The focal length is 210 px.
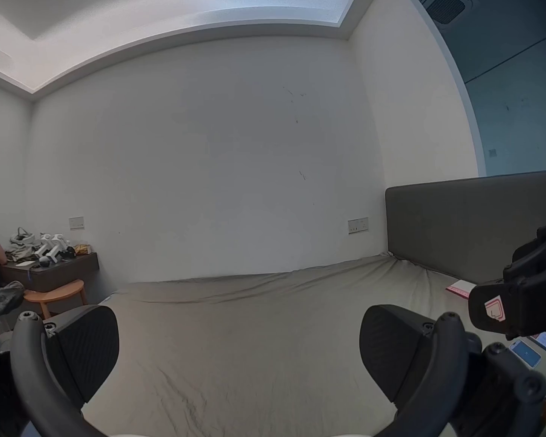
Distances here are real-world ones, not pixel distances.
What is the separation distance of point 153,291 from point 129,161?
0.931 m

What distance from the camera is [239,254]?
1.422 metres

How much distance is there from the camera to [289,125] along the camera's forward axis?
1409 mm

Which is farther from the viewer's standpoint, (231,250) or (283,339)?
(231,250)

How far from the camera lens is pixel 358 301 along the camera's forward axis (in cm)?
93.4

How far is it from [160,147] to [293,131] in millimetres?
943

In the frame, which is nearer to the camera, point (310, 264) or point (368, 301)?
point (368, 301)

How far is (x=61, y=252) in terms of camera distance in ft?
3.133

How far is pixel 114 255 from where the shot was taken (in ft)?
4.233

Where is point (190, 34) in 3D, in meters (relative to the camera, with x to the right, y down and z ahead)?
(-0.578, -1.411, 1.139)

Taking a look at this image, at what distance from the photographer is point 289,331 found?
775 millimetres

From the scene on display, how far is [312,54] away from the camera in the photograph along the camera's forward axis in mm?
1397

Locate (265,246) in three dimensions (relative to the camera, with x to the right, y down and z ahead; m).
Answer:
(-0.046, 0.188, 1.443)

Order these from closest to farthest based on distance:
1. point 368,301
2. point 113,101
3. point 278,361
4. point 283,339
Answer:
point 278,361 < point 283,339 < point 368,301 < point 113,101

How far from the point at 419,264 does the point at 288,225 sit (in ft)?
3.048

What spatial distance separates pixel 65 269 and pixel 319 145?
194.6 centimetres

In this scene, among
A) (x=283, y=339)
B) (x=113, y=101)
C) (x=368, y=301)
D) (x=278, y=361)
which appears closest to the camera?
(x=278, y=361)

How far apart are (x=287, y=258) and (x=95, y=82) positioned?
2.182m

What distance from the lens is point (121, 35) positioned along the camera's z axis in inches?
40.28

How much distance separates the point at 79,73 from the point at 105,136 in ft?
2.528

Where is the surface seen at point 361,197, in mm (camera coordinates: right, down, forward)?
(660, -148, 1517)

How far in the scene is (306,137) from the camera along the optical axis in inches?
56.36
